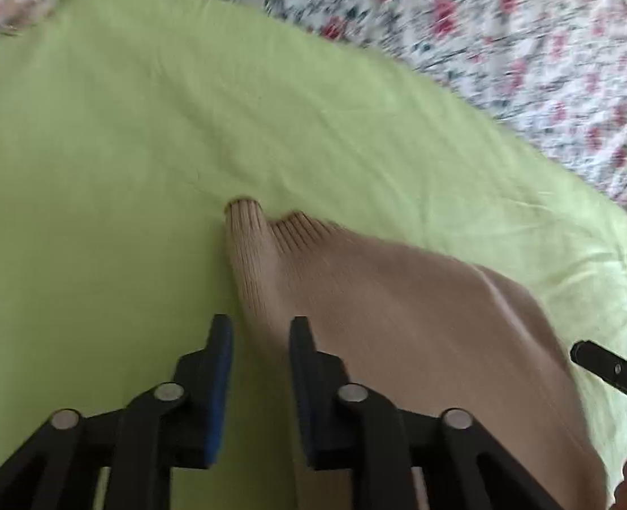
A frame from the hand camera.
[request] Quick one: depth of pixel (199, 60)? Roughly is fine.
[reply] About 252 mm from the camera.
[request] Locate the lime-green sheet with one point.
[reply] (69, 196)
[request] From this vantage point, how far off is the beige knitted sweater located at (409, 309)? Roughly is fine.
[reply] That's 189 mm.
